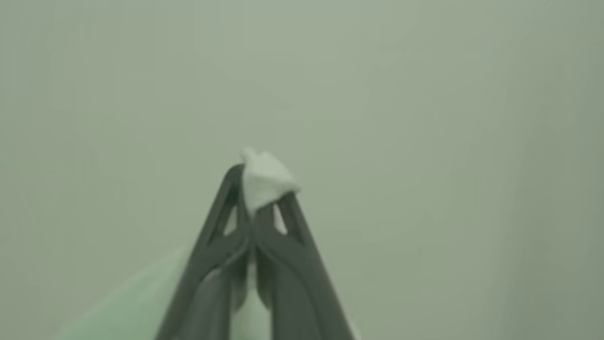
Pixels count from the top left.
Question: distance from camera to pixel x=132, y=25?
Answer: 378 mm

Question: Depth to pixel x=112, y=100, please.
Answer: 366 mm

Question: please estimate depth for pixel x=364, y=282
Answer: 525 mm

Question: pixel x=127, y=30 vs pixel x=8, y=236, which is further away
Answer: pixel x=127, y=30

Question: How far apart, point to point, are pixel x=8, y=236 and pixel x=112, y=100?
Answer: 138 mm

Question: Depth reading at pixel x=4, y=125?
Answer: 315 mm

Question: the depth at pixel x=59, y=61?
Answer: 342 mm

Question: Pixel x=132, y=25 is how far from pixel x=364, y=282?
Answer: 371 mm

